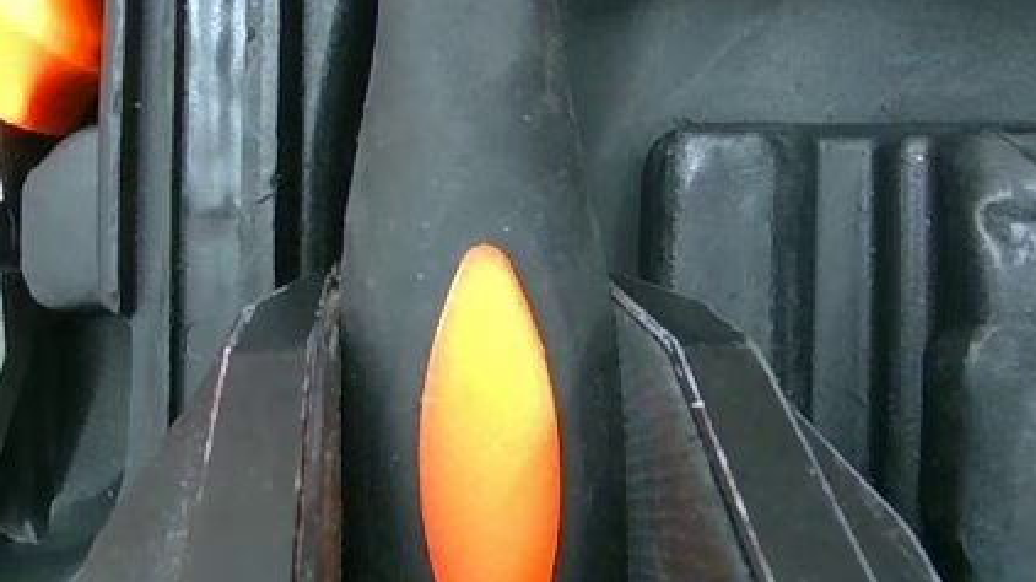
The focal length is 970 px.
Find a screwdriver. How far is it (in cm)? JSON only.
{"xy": [482, 372], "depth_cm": 7.6}
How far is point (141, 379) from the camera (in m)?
0.109
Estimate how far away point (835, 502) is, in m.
0.062
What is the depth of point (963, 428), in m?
0.099
